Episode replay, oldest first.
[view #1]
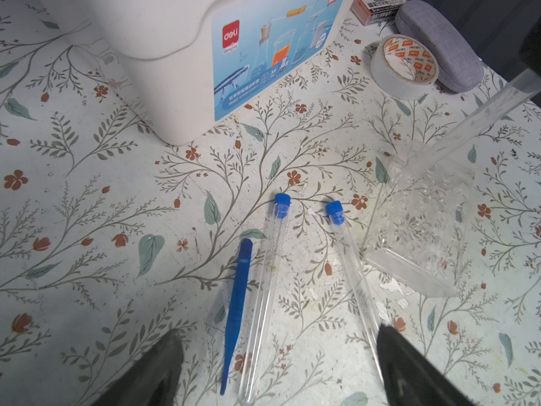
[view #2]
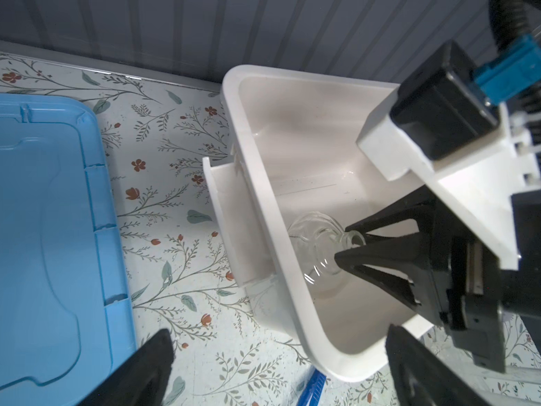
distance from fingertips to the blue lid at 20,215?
11.8 in

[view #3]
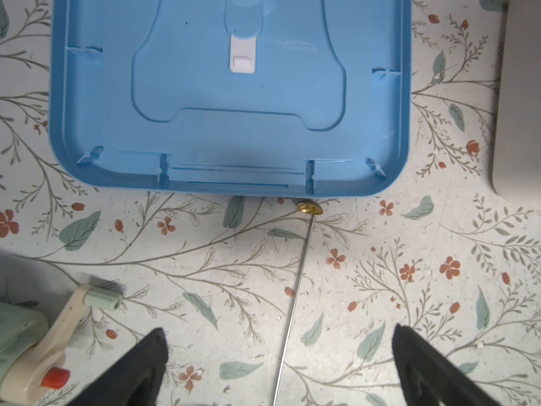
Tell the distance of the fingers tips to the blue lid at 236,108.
5.8 in

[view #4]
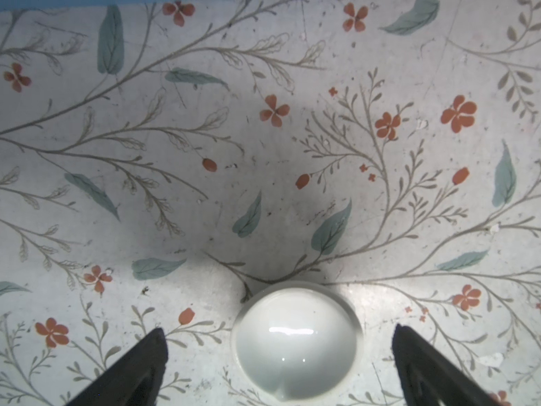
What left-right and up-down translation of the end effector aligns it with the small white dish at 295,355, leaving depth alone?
Right 0.4 in, down 1.8 in

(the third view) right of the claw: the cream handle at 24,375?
No

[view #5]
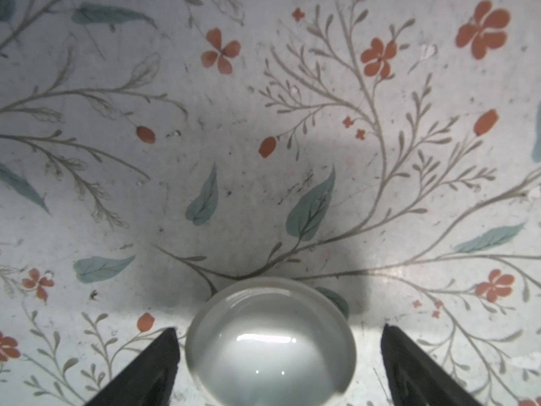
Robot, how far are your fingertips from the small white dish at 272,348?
0.4 in

